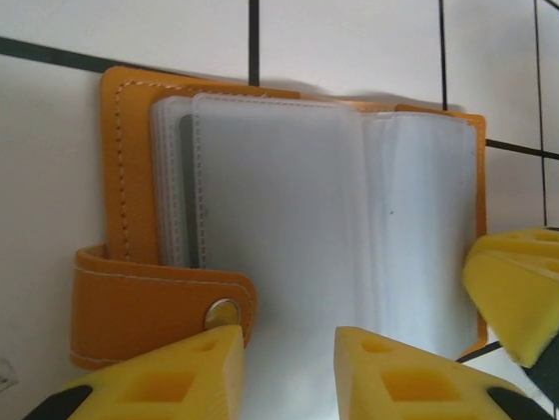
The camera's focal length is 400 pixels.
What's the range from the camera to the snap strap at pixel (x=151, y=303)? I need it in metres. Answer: 0.083 m
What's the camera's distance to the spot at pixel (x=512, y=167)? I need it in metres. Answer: 0.209 m
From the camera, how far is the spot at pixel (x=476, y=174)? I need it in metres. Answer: 0.165 m
